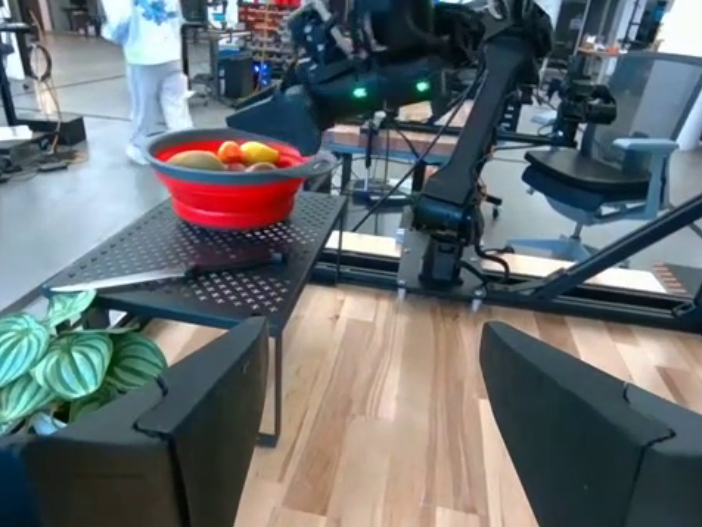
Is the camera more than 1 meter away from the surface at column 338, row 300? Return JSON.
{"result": false}
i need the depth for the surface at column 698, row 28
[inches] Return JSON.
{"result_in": 190.5}
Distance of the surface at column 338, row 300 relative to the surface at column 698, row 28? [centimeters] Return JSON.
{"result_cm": 591.3}
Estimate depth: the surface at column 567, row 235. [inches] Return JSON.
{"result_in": 120.3}
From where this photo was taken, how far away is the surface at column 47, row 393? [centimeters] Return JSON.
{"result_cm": 33.8}
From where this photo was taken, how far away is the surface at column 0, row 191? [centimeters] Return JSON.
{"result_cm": 346.3}
